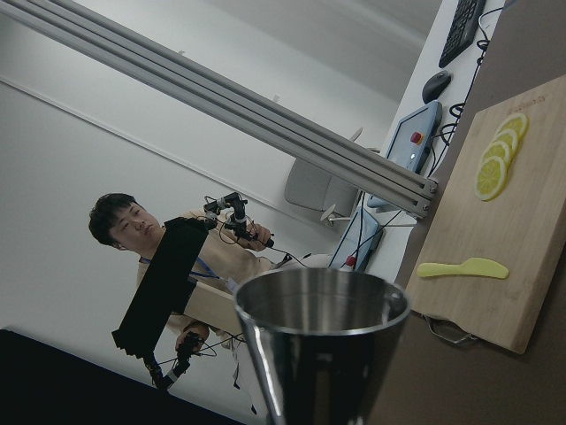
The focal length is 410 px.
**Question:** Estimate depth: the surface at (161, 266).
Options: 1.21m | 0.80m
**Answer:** 1.21m

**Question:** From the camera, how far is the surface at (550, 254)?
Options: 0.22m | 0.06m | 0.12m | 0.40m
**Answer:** 0.40m

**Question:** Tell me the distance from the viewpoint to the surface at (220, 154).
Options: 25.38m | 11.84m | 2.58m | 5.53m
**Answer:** 2.58m

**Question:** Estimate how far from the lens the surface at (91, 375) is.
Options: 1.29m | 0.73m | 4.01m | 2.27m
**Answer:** 2.27m

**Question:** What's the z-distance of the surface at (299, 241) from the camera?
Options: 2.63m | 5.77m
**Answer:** 2.63m

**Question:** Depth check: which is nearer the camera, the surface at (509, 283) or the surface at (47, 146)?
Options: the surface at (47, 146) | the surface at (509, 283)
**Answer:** the surface at (509, 283)

